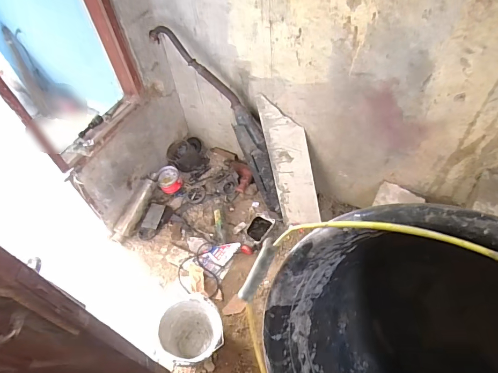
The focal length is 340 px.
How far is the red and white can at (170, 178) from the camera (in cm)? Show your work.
Edge pixels: (170, 165), (170, 194)
Actual size ≈ 15.8 cm
Size in the image = 194 - 165 = 29 px
Distance from the camera = focal length * actual size / size in the image = 340 * 15.8 / 29 = 185.2 cm
